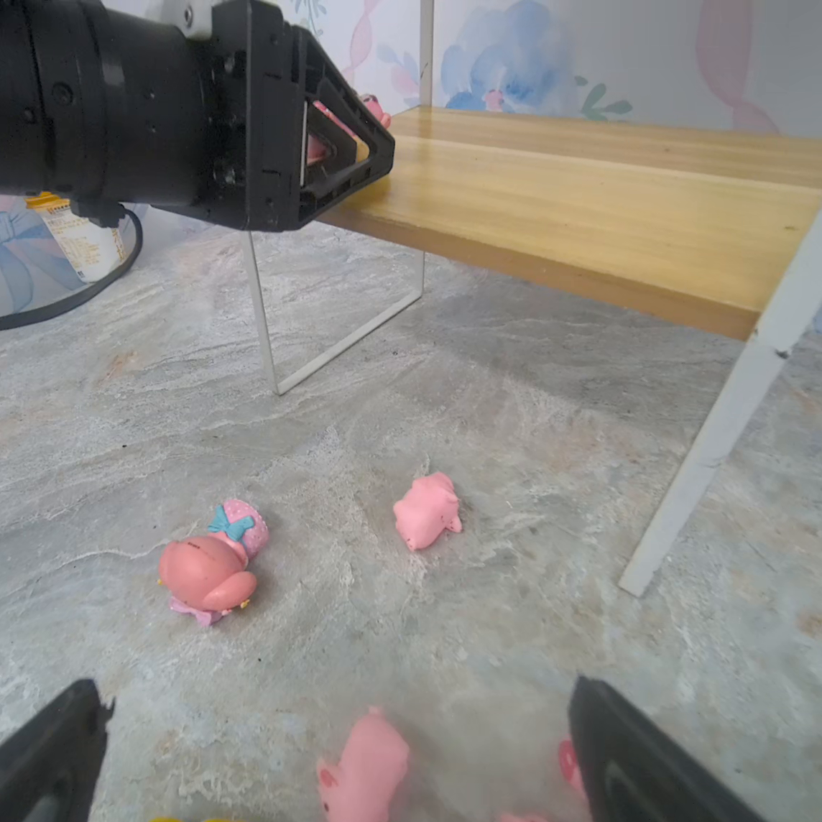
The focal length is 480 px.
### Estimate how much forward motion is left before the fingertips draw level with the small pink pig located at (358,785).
~5 centimeters

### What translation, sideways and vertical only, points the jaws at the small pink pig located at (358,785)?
right: 0 centimeters; down: 11 centimeters

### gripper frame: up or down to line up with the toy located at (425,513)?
down

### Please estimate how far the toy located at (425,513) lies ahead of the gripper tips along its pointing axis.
~17 centimeters

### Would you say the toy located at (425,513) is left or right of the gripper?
right

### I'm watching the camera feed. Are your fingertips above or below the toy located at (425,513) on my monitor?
below

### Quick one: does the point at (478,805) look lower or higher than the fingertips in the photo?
lower

